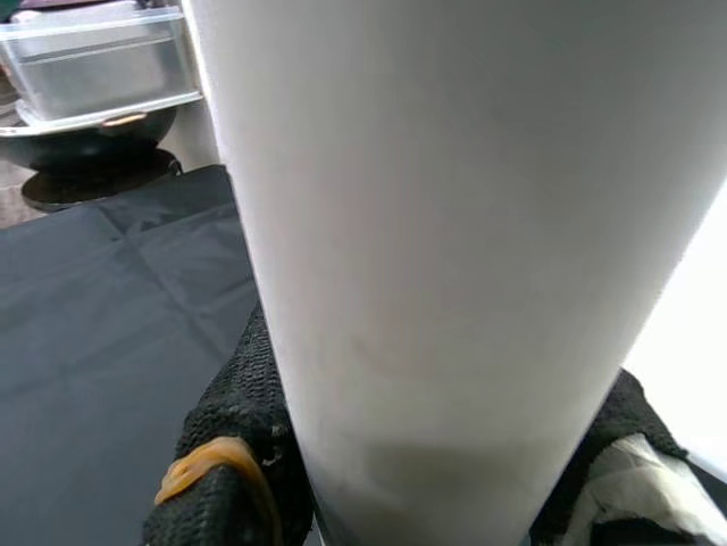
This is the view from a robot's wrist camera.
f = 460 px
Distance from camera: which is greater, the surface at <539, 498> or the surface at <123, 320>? the surface at <123, 320>
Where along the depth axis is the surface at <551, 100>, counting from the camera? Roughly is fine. ~40 mm
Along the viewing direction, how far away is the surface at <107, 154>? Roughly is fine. ~794 mm
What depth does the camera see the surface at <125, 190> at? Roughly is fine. ~710 mm
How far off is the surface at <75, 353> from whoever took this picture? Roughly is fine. ~407 mm
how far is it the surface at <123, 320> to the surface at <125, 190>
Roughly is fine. ~345 mm
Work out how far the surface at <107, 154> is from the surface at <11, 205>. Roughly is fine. ~167 mm
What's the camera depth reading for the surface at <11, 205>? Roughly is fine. ~696 mm
